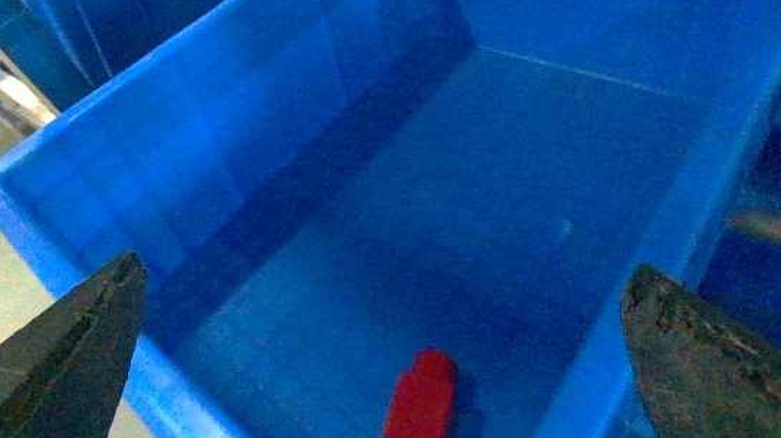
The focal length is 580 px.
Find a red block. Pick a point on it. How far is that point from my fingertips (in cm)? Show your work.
Where the fingertips would meet: at (380, 275), depth ~ 10.1 cm
Red block: at (422, 414), depth ~ 30.7 cm
Forward = object depth - fingertip depth = 30.7 - 10.1 = 20.6 cm
Right of the fingertips ~ 4.1 cm
Down from the fingertips ~ 12.1 cm
Straight-line distance = sqrt(forward**2 + right**2 + down**2) = sqrt(20.6**2 + 4.1**2 + 12.1**2) = 24.2 cm
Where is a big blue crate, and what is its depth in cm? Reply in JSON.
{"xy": [488, 101], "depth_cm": 51.0}
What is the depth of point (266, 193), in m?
0.48
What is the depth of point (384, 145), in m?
0.50
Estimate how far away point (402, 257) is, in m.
0.42
